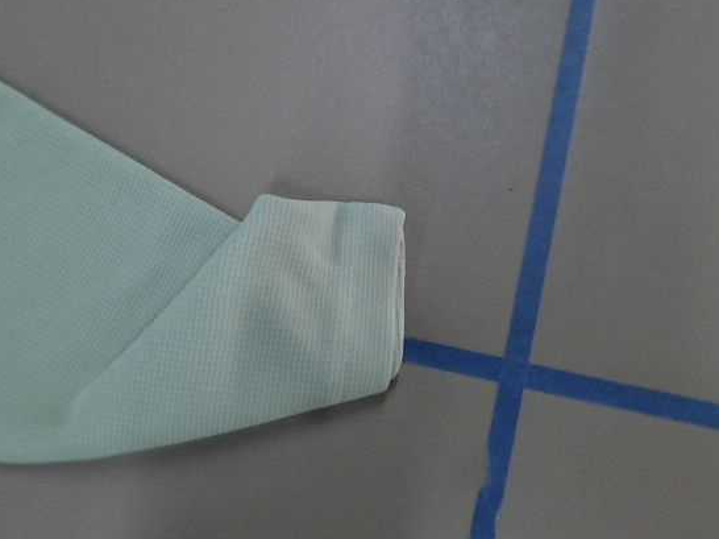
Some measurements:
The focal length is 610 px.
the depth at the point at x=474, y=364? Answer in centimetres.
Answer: 24.4 cm.
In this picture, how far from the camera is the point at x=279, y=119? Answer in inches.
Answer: 10.3 in.
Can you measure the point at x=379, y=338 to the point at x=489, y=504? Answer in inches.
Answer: 3.1 in.
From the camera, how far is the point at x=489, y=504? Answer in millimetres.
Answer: 238 mm.
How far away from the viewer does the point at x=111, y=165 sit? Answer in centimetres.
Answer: 26.1 cm.
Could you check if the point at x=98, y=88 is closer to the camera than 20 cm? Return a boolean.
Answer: False
